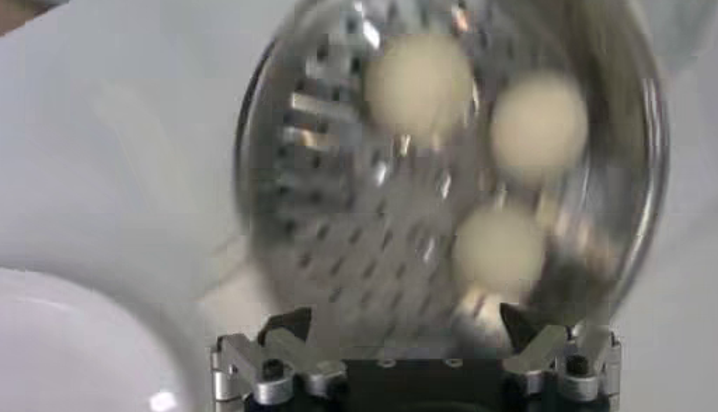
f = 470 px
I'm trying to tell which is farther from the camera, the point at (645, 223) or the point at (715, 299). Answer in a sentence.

Ranking the point at (645, 223) and the point at (715, 299) by depth, the farther comes out as the point at (715, 299).

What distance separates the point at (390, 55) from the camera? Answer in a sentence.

The camera sees the point at (390, 55) at a depth of 334mm.

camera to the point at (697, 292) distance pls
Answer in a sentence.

From the look of it, the point at (697, 292) is 549mm from the camera.

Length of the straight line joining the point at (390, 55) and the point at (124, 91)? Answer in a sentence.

The point at (124, 91) lies at a distance from the point at (390, 55) of about 242mm.

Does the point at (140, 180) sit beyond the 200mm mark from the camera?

Yes.

